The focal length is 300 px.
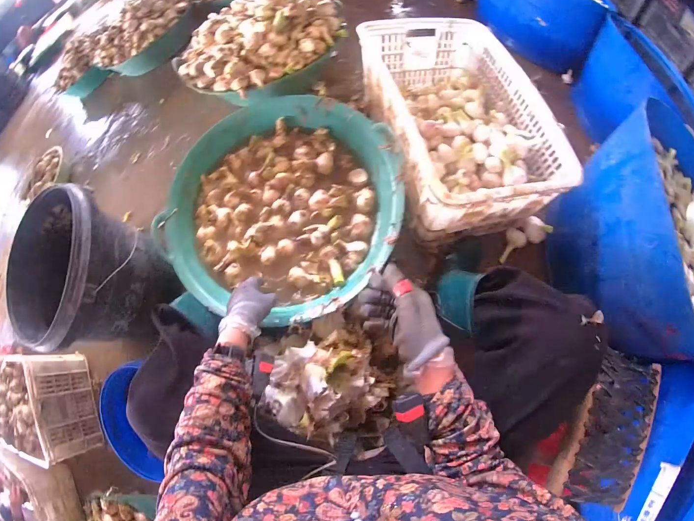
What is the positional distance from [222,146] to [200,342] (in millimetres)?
479

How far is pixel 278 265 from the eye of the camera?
625mm

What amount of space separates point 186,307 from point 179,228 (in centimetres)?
21.6

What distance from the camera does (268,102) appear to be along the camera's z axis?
68.2cm

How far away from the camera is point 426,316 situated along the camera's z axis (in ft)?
1.14

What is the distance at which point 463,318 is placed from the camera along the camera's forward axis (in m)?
0.48

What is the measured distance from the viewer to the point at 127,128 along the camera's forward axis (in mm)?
862

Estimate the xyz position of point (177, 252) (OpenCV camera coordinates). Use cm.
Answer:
(-36.7, -2.2, 58.6)

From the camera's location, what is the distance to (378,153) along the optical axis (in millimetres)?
613

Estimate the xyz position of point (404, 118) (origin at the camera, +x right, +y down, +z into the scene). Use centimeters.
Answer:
(11.0, -26.2, 50.9)

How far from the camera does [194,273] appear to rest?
0.59 metres

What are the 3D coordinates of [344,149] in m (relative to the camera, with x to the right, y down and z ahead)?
(-0.003, -0.262, 0.681)

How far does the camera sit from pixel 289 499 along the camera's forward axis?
0.700 feet

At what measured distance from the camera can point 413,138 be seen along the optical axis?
49.9 cm
